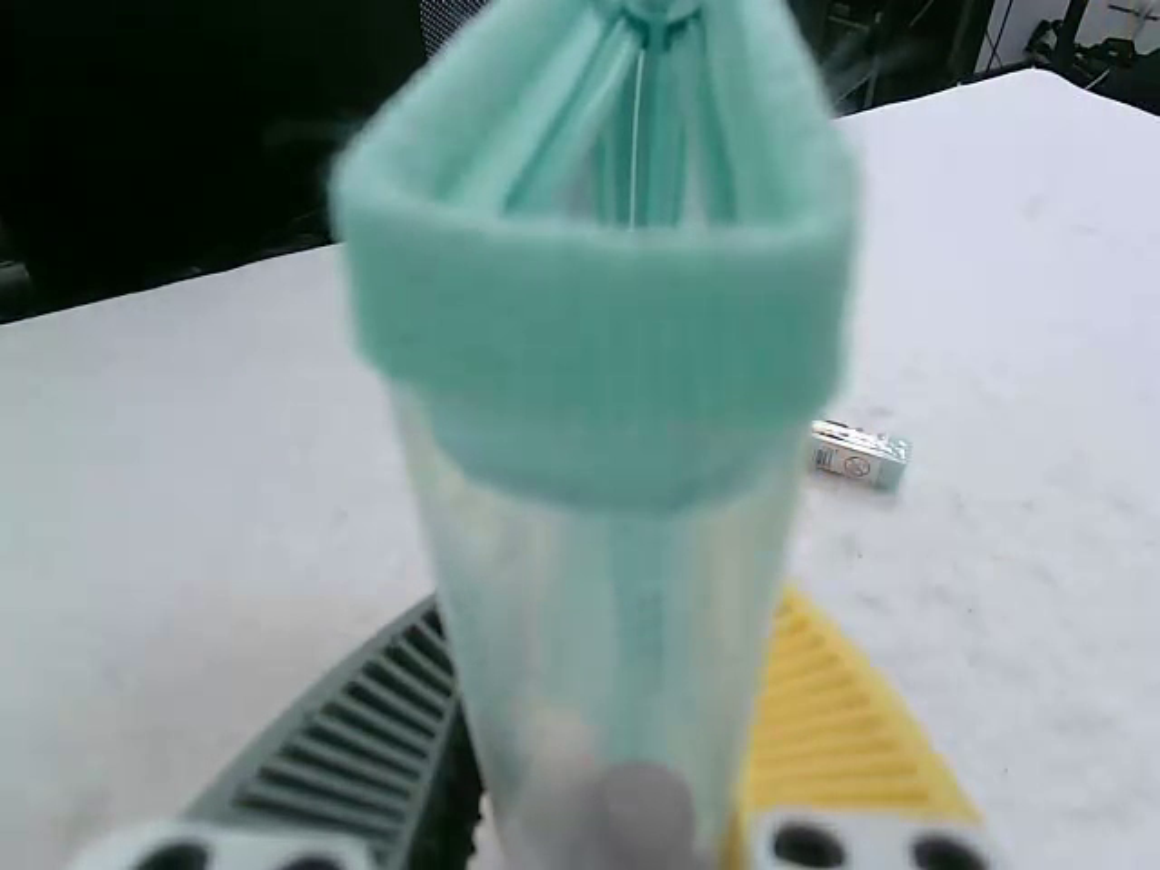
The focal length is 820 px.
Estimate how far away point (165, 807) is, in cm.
23.0
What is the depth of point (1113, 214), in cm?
49.0
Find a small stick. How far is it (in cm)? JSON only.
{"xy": [858, 454], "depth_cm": 31.9}
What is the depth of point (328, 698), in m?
0.095
